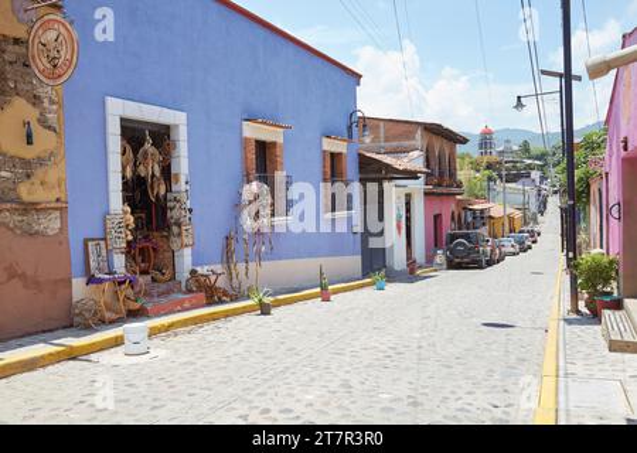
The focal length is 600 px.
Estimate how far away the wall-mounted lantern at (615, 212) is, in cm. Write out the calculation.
Opposite edges: (616, 201), (617, 221)
True span ~ 34.9 cm
Span in pixels = sqrt((617 - 616)**2 + (221 - 201)**2) = 20 px
Distance = focal length * true span / span in pixels = 600 * 34.9 / 20 = 1047.0 cm
